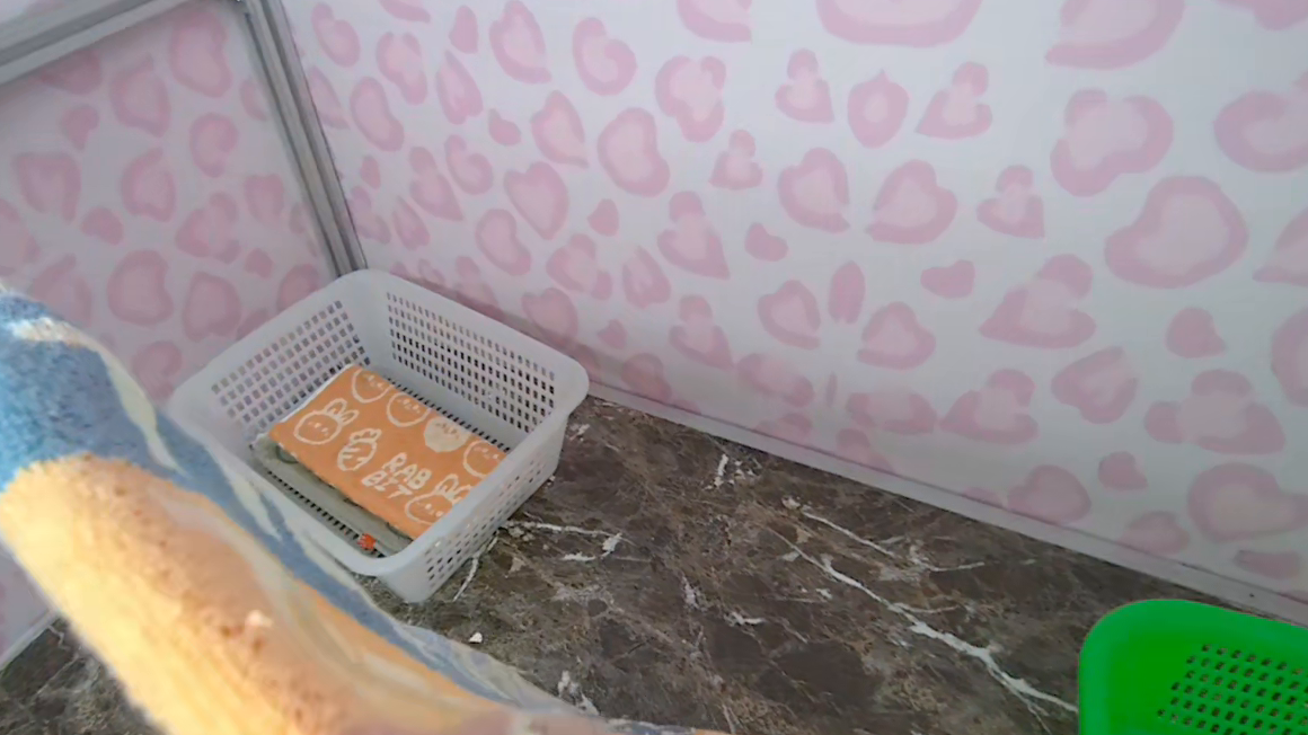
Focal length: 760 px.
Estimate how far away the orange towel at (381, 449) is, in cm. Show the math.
True size ≈ 12.0 cm
Opposite edges: (351, 500), (413, 399)
Size in the image = √((413 − 351)² + (500 − 399)²) = 119 px
Depth = focal length × true size ÷ size in the image = 760 × 12.0 ÷ 119 = 76.6 cm
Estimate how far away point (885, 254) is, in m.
0.592
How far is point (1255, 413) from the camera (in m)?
0.519
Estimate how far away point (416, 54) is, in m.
0.715
